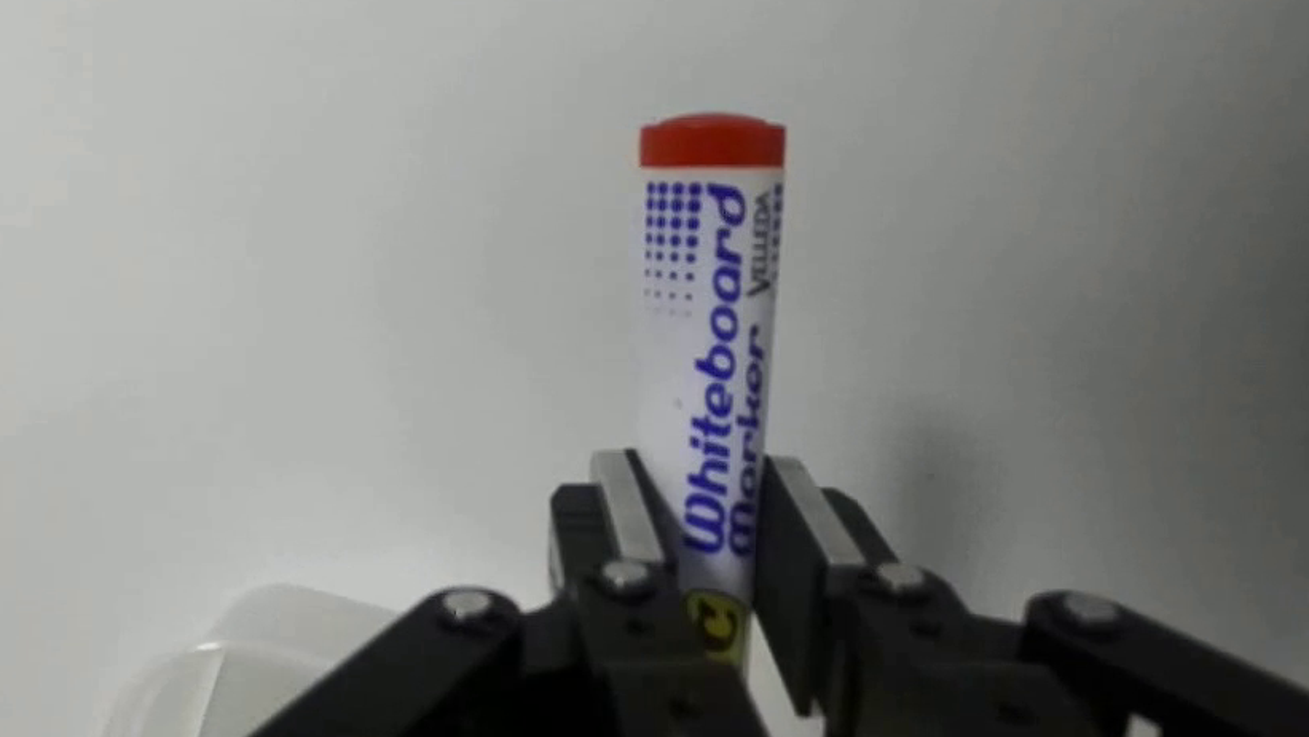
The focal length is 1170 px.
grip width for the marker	0.018 meters
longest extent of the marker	0.065 meters
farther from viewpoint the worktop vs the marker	the worktop
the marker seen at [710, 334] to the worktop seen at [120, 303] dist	0.162 meters
